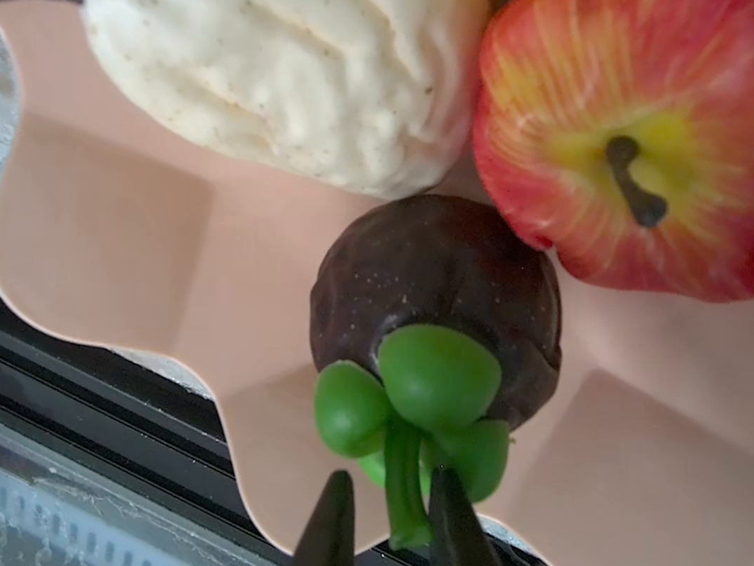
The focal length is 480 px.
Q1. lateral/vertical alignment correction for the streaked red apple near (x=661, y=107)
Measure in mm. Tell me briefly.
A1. Shift 43 millimetres to the right and 69 millimetres up.

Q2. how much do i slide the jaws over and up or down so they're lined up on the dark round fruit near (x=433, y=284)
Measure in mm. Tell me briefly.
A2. 10 millimetres to the right and 36 millimetres up.

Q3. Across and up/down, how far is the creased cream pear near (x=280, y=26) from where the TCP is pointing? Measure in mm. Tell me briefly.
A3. Translate 16 millimetres to the left and 80 millimetres up.

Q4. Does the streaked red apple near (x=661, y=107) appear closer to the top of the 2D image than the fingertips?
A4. Yes.

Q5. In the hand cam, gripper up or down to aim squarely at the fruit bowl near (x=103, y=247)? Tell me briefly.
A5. Up, as the camera sees it.

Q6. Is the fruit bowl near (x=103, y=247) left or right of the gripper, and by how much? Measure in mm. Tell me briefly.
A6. My estimate is 76 millimetres to the left.

